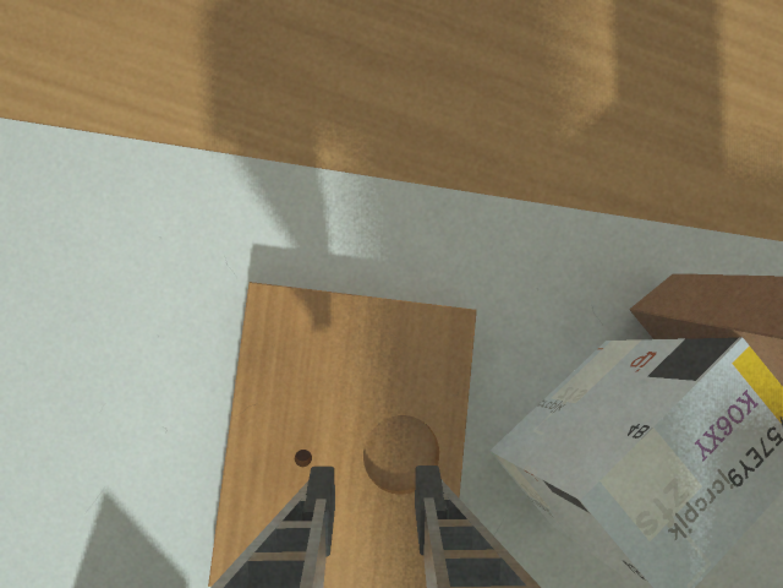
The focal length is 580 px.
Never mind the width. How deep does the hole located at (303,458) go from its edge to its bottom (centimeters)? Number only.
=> 1.2
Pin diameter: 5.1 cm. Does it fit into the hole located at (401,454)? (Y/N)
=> N
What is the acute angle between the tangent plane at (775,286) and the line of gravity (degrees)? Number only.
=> 0
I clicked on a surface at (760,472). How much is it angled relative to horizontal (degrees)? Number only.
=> 0
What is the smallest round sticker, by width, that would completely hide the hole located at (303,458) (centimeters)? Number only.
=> 0.6
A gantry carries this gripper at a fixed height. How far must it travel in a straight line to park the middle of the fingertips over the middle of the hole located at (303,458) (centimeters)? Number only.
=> 2.1
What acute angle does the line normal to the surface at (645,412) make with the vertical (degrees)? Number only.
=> 90
